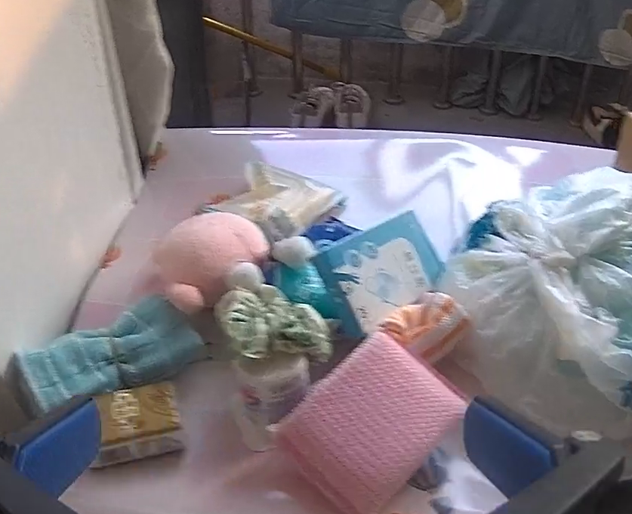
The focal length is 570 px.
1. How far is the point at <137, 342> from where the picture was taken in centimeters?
42.3
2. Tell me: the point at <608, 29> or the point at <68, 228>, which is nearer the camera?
point at <68, 228>
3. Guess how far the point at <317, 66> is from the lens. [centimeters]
168.8
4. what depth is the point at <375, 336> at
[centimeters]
38.2
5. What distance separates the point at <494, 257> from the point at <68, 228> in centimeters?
36.6
